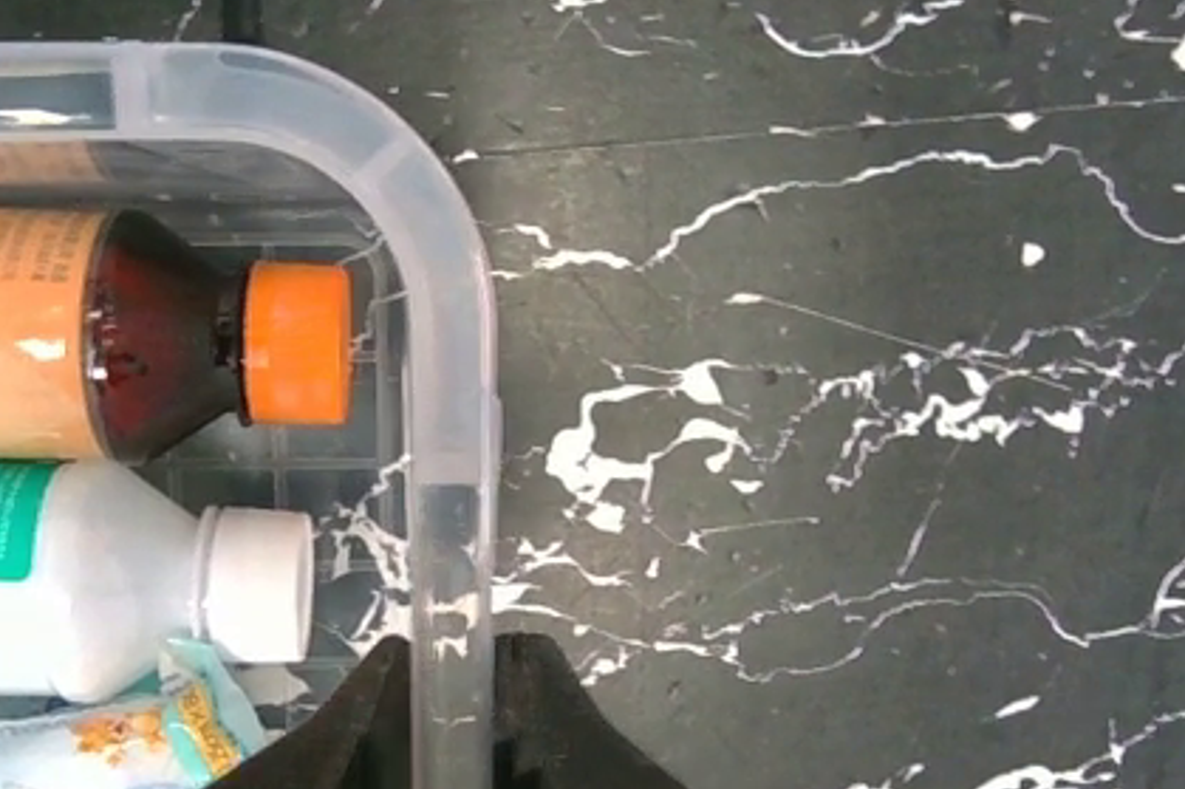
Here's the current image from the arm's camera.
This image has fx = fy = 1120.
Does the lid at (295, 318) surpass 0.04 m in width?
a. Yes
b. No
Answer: b
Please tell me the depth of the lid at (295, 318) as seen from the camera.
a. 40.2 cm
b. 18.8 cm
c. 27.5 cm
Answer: b
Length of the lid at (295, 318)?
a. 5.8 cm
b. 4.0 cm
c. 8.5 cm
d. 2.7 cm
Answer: d
